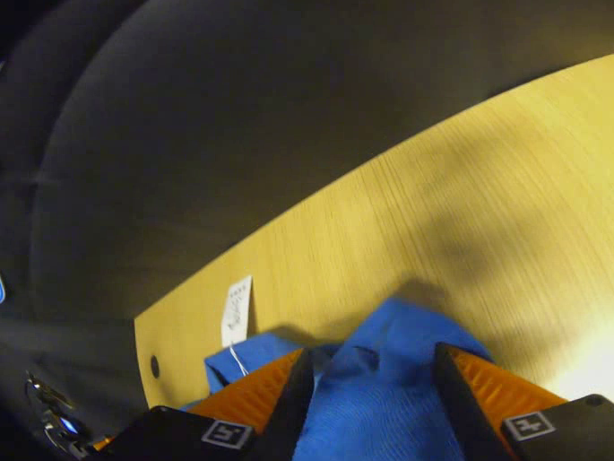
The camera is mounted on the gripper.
(1) Nearer to camera: the tag seen at (237, 310), or the table seen at (592, 251)?
Solution: the table
(2) Nearer to camera: the point at (590, 349), or the point at (172, 213)?
Solution: the point at (590, 349)
(3) Nearer to camera: the point at (307, 208), or the point at (455, 245)?
Solution: the point at (455, 245)
(4) Nearer to camera: the point at (411, 66), or the point at (259, 239)?
Solution: the point at (411, 66)
(5) Say the depth of the point at (435, 52).
Solution: about 15.5 centimetres
(6) What distance separates the point at (455, 245) from the table seen at (592, 251)?
Solution: about 10.4 centimetres
(7) Measure the point at (435, 52) to the tag seen at (237, 310), straight line.
Solution: about 32.8 centimetres
